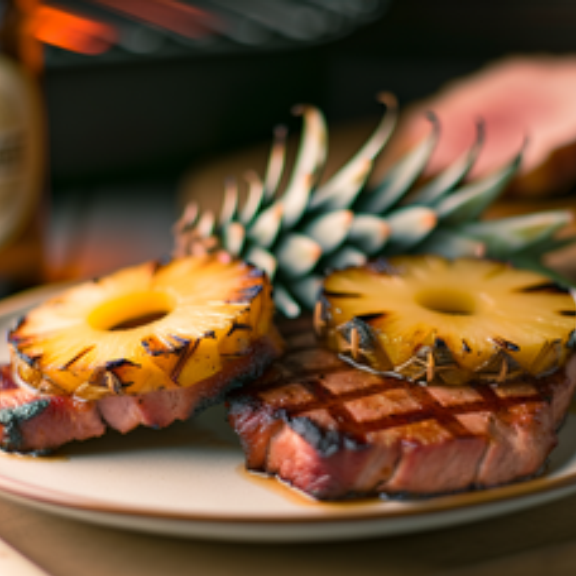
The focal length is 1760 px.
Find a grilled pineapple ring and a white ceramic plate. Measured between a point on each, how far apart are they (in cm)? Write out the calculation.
Grilled pineapple ring: at (445, 319), depth ~ 58.8 cm
White ceramic plate: at (251, 506), depth ~ 54.9 cm
Difference across the image ~ 8.6 cm
Depth difference = 58.8 - 54.9 = 3.9 cm
Total distance = sqrt(difference across the image**2 + depth difference**2) = sqrt(8.6**2 + 3.9**2) = 9.4 cm
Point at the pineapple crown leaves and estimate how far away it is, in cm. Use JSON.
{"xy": [362, 210], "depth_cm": 70.2}
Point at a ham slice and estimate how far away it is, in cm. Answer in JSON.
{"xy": [395, 428], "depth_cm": 54.9}
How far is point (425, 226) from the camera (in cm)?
68.1
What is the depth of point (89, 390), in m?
0.563
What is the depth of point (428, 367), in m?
0.572
